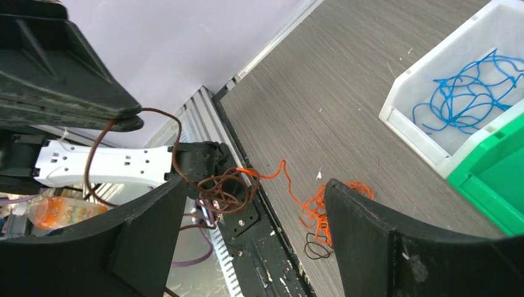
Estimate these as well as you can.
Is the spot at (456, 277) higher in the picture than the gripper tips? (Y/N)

N.

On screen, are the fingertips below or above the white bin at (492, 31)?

Below.

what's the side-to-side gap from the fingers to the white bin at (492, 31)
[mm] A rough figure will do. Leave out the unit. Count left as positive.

-288

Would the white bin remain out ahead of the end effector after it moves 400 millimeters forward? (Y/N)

N.

